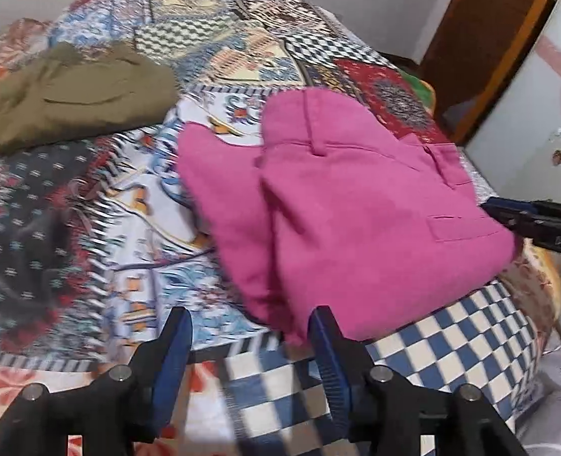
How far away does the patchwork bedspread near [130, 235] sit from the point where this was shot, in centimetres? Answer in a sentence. The camera sees the patchwork bedspread near [130, 235] at a depth of 19.0 cm.
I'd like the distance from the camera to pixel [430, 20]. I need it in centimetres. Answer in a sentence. Pixel [430, 20] sits 175.7 cm from the camera.
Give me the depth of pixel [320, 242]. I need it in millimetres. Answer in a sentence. From where the picture was taken, pixel [320, 242] is about 141 mm away.
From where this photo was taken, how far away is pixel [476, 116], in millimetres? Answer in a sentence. Pixel [476, 116] lies at roughly 1170 mm from the camera.
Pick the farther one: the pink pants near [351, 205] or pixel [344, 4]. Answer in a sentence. When the pink pants near [351, 205] and pixel [344, 4] are compared by camera distance, the farther is pixel [344, 4].
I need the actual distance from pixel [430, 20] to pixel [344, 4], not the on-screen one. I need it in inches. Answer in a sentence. The vector from pixel [430, 20] to pixel [344, 4] has a length of 31.3 in.
